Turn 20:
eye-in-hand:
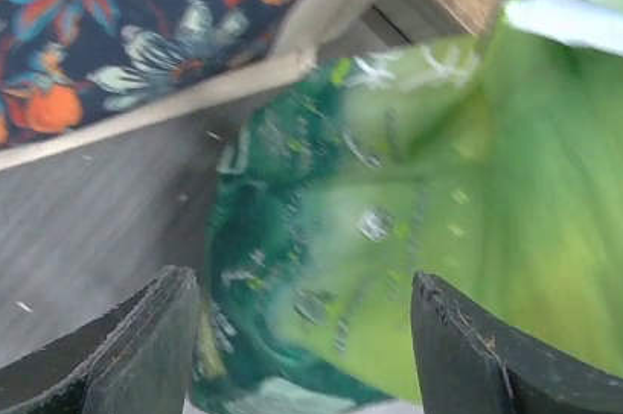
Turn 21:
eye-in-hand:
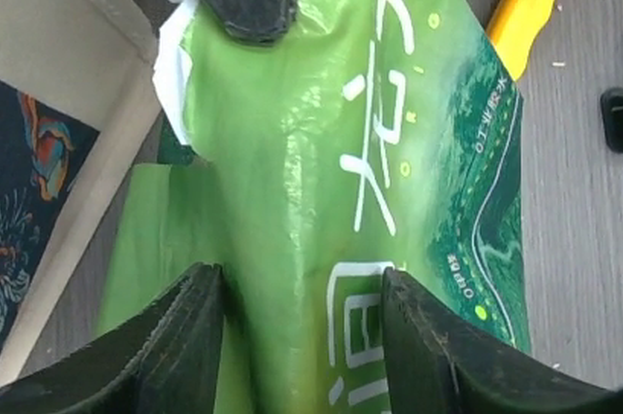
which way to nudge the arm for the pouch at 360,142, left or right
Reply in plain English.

The answer is right.

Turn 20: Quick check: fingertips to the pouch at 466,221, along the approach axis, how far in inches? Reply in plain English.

The pouch at 466,221 is 2.1 inches ahead.

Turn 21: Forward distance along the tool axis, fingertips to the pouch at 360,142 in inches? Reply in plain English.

Roughly 0.6 inches ahead of the tips.

